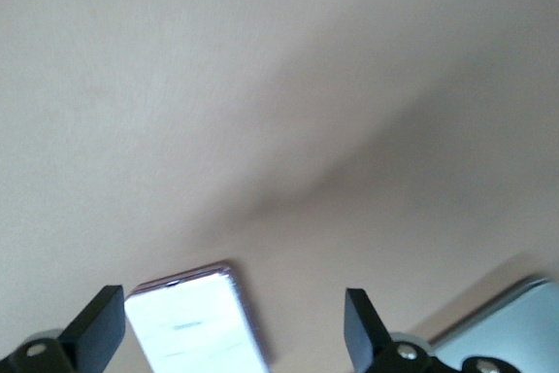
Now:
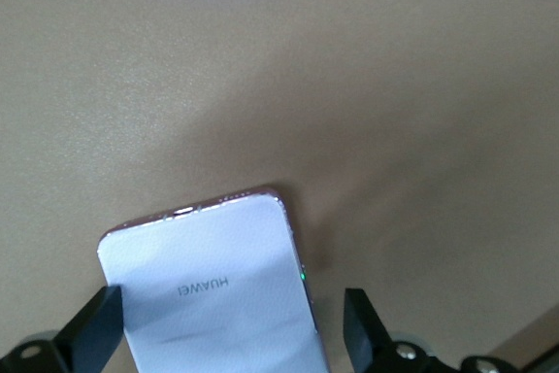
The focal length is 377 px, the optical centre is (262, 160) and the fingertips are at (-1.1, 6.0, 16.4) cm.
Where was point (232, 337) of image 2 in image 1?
[206, 353]
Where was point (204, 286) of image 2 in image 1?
[187, 325]
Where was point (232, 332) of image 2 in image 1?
[205, 350]
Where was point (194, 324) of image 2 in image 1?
[183, 346]
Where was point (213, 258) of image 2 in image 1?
[191, 311]
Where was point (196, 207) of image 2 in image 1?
[180, 280]
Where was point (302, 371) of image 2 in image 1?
[248, 370]
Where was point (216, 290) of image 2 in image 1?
[194, 327]
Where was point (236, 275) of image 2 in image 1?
[205, 319]
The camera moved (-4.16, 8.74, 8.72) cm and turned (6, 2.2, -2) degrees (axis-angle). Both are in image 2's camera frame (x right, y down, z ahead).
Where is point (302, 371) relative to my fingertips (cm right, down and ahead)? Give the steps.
Match in image 1: (248, 370)
Lens distortion: small
Corrected for the turn = (248, 370) rotated by (-6, -2.2, 2) degrees = (223, 425)
Parallax in x = 223 - 302 = -79 px
Pixels from centre = 223 - 262 = -39 px
Depth = (focal length × move right - pixels from centre × move ahead) / parallax = (377 × (-4.16) - (-39) × 8.72) / (-79) = (-1568.32 - (-340.08)) / (-79) = -1228.24 / (-79) = 15.5 cm
Right of the camera = (x - centre x) × depth / focal length = (302 - 262) × 15.5 / 377 = 1.6 cm
Down from the camera = (y - centre y) × depth / focal length = (371 - 160) × 15.5 / 377 = 8.7 cm
Offset = (right, down, depth) - fingertips = (1.6, 8.7, 15.5) - (-1.1, 6.0, 16.4) = (2.7, 2.7, -0.9) cm
Would the fingertips close on that exact spot? no
